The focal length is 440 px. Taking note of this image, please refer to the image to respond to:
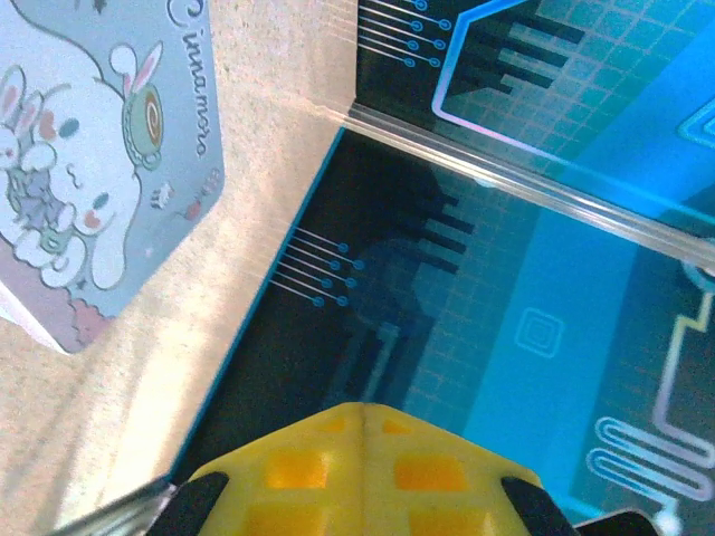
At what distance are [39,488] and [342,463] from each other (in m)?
0.404

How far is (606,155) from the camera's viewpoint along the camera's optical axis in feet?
2.319

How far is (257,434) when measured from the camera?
720mm

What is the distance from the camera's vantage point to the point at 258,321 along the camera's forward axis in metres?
0.771

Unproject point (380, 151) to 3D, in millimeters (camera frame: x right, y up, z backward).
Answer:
(46, 232, -869)

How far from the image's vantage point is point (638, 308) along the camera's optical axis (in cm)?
78.4

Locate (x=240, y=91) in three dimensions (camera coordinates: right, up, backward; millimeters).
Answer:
(-107, 161, -396)

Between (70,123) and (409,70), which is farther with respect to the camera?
(409,70)

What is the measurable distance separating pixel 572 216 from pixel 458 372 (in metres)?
0.375

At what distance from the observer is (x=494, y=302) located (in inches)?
31.07

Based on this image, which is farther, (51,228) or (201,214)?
(201,214)

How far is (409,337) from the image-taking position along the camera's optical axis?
770 millimetres

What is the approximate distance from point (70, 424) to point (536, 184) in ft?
2.633

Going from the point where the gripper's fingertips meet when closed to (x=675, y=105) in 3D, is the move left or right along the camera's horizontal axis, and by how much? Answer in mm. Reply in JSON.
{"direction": "right", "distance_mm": 420}

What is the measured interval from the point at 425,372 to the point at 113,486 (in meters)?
0.480

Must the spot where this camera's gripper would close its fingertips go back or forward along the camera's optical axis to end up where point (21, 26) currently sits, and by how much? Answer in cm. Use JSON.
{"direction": "forward", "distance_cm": 2.2}

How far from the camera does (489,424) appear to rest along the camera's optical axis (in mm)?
732

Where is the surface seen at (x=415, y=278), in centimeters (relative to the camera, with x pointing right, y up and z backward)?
(10.6, -2.1, -79.9)

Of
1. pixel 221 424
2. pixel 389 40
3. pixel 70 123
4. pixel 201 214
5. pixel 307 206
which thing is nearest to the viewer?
pixel 70 123

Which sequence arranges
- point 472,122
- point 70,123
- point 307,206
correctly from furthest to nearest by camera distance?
point 307,206 → point 472,122 → point 70,123

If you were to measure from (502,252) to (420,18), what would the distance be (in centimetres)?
42.5

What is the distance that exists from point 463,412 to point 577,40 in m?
0.576

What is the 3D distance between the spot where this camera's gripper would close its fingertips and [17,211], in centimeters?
12.9

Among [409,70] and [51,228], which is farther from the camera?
[409,70]

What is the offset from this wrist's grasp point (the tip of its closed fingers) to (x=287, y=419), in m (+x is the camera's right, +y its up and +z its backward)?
(-0.118, -0.221, -0.635)

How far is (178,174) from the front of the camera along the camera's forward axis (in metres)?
0.213

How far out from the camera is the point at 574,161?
2.468ft
